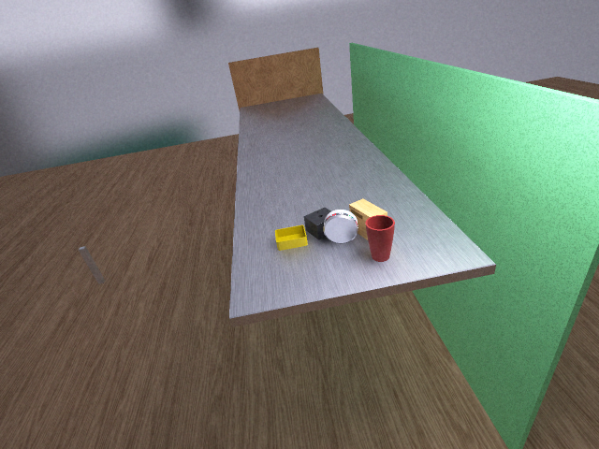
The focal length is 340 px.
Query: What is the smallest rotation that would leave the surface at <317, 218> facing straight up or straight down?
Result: 1 degree
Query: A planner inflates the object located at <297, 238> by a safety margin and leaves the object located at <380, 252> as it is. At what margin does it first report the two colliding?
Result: 16.4 cm
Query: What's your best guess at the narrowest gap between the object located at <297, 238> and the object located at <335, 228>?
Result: 4.7 cm
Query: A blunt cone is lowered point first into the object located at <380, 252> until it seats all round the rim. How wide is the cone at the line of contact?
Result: 5.6 cm
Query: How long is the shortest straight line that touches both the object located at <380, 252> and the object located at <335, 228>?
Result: 4.9 cm
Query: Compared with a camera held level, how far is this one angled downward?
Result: 32 degrees
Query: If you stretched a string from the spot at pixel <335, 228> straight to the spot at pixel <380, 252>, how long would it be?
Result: 13.0 cm
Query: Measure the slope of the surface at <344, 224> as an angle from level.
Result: 90 degrees
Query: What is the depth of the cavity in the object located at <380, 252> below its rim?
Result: 9.2 cm
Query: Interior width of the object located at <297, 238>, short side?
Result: 5.7 cm
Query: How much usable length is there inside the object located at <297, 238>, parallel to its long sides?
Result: 7.5 cm
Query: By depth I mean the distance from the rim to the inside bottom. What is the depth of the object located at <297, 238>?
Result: 2.4 cm
